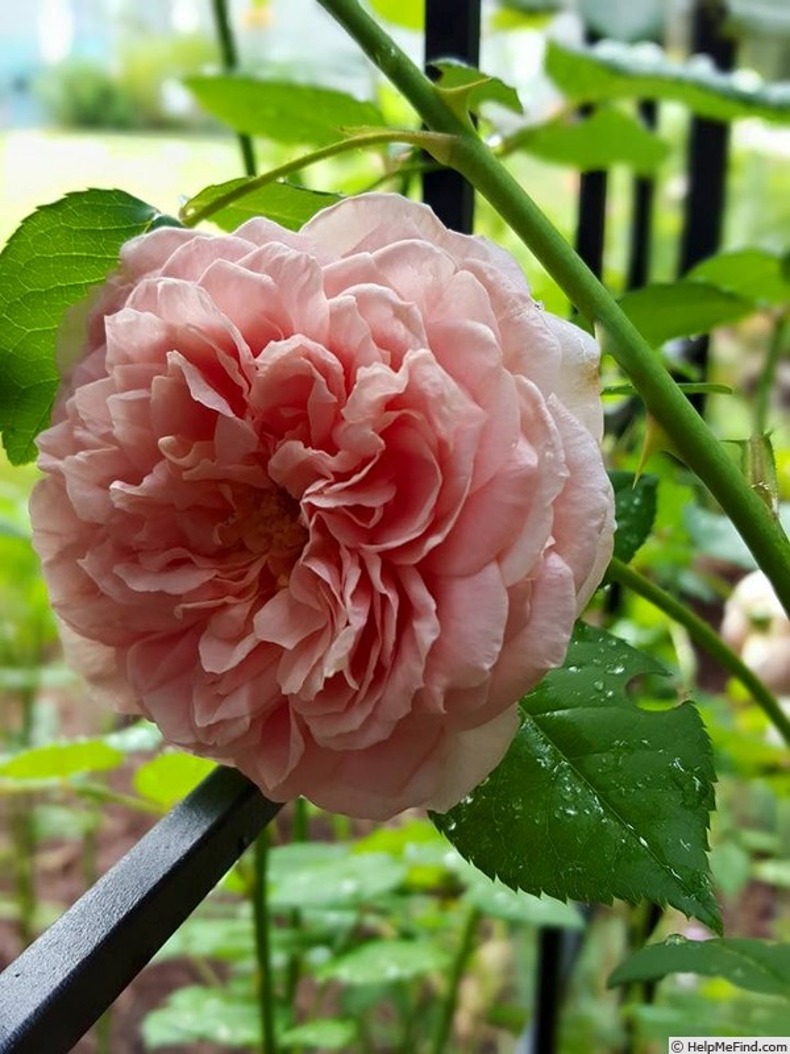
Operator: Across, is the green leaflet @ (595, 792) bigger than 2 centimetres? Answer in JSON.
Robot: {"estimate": true}
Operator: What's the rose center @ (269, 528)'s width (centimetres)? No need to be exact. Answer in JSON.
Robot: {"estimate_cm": 1}
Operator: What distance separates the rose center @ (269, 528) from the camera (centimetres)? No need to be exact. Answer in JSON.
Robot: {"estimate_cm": 22}
